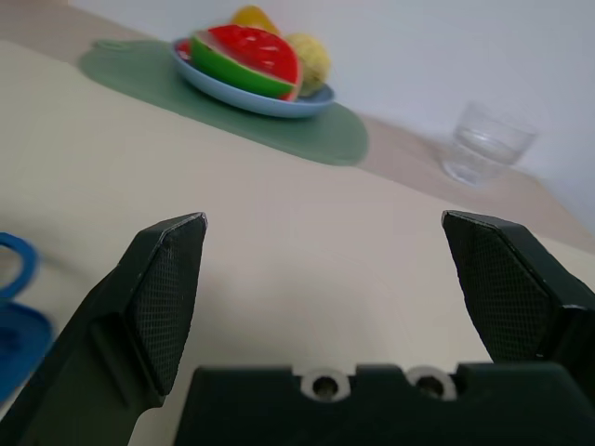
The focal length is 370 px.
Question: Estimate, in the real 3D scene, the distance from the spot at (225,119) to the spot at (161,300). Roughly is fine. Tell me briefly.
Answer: Roughly 31 cm in a straight line.

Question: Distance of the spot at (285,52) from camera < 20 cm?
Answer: no

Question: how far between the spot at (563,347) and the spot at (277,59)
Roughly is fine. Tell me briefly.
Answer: That's roughly 38 cm.

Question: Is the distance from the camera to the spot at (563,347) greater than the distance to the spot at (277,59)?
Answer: no

